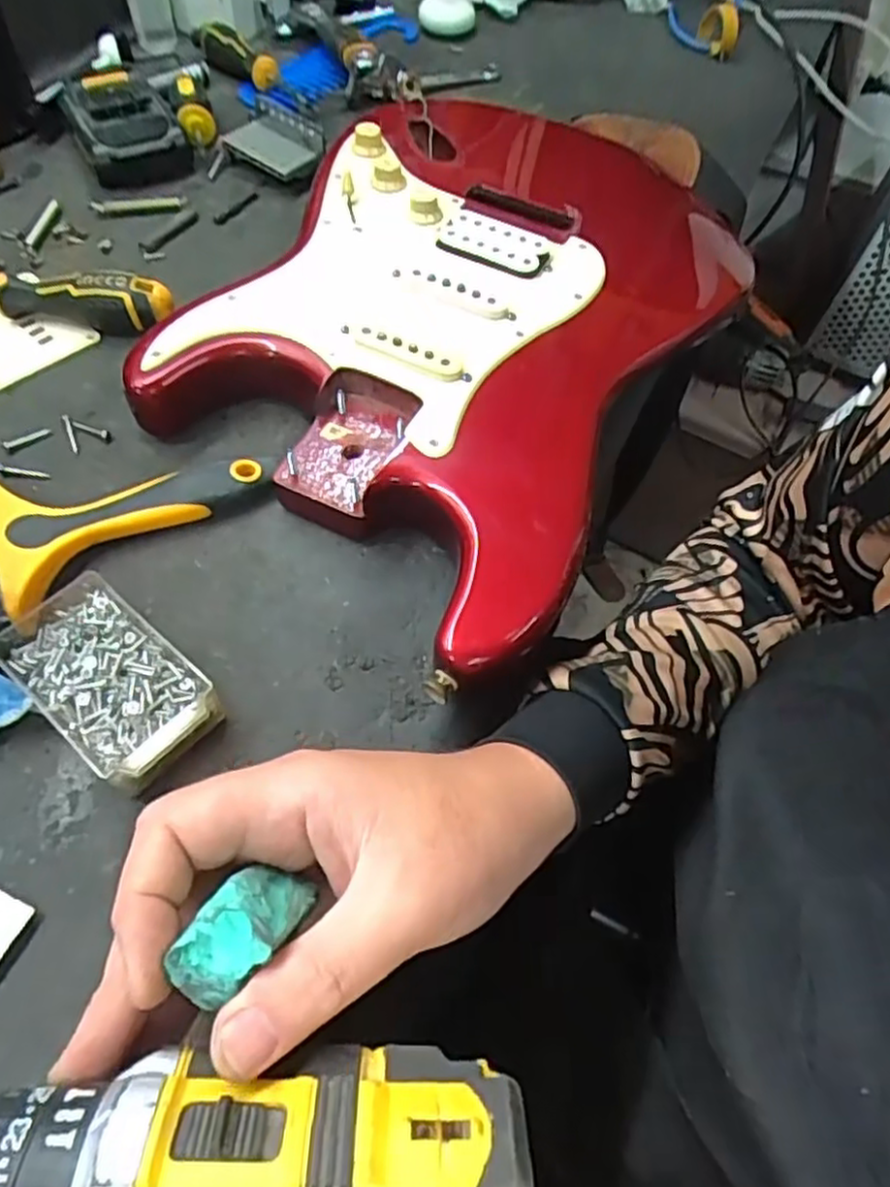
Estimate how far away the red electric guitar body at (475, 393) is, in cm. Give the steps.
Edge pixels: (630, 148), (317, 521)
Real size ≈ 30.4 cm
Apparent size = √((630 − 317)² + (521 − 148)²) = 487 px
Focal length ≈ 700 px
Distance from the camera = focal length × real size / apparent size = 700 × 30.4 / 487 = 43.7 cm
